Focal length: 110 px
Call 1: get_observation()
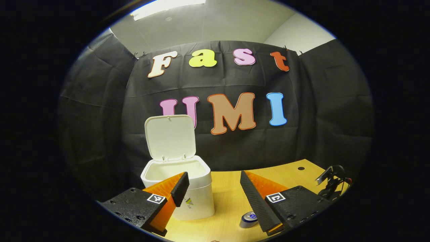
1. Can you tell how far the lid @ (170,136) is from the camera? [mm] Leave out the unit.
368
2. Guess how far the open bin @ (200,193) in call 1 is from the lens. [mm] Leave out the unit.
233
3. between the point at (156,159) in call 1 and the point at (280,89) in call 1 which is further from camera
point at (280,89) in call 1
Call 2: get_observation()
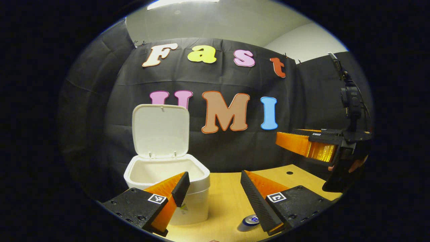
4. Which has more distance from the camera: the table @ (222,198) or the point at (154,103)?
point at (154,103)
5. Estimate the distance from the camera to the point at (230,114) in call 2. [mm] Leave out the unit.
687
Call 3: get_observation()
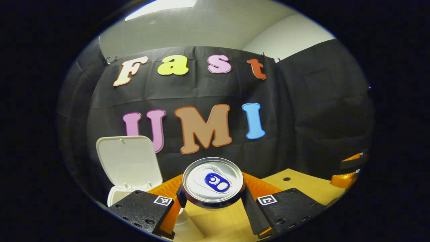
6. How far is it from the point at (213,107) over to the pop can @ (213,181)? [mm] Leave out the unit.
568
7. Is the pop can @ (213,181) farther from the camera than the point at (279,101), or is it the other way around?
point at (279,101)
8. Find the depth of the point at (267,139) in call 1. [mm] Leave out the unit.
688
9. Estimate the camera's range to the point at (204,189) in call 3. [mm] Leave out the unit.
84
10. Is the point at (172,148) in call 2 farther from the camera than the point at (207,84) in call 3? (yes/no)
no
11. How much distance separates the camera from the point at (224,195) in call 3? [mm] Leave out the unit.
79
